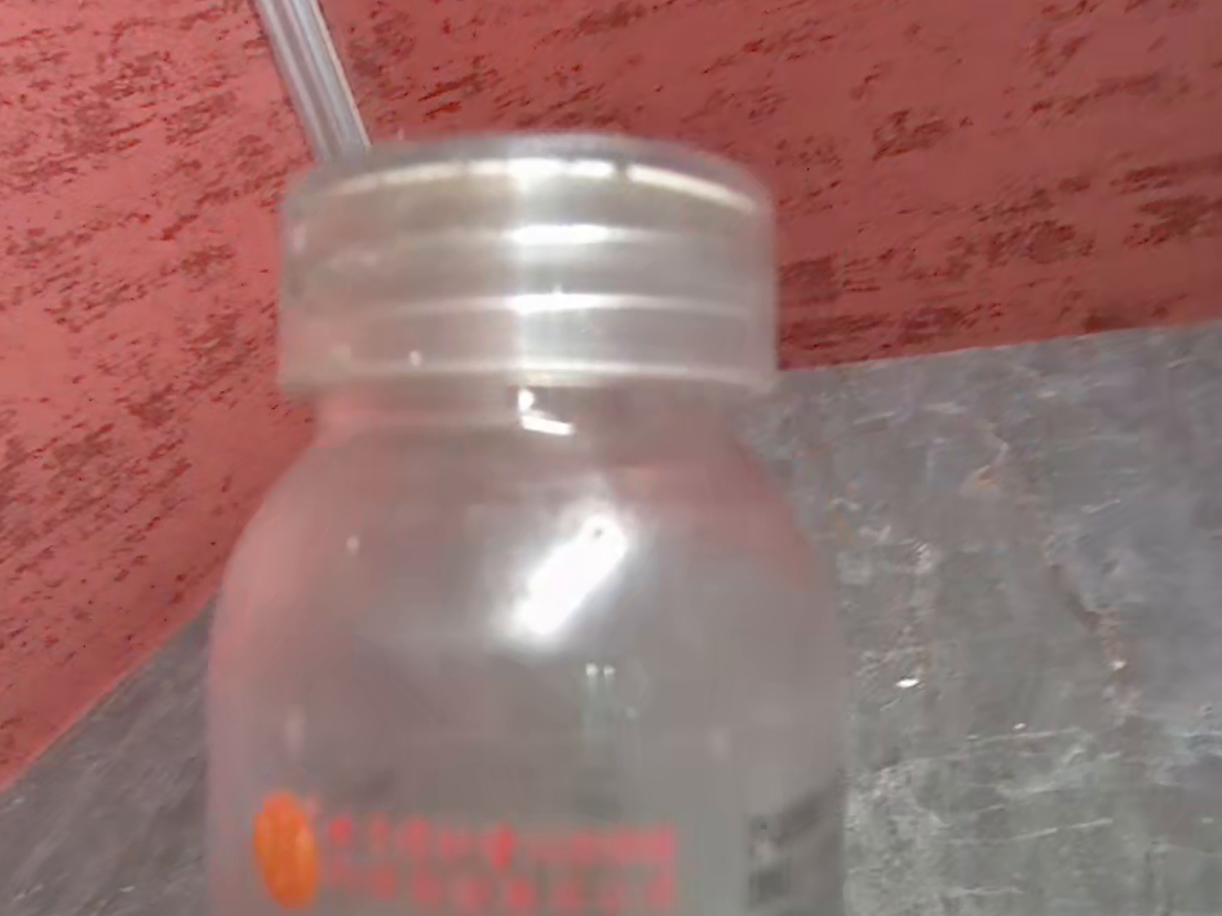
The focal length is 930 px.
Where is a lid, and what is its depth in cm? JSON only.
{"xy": [522, 259], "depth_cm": 5.8}
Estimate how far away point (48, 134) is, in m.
0.558
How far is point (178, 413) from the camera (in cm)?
62.5
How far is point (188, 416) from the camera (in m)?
0.630
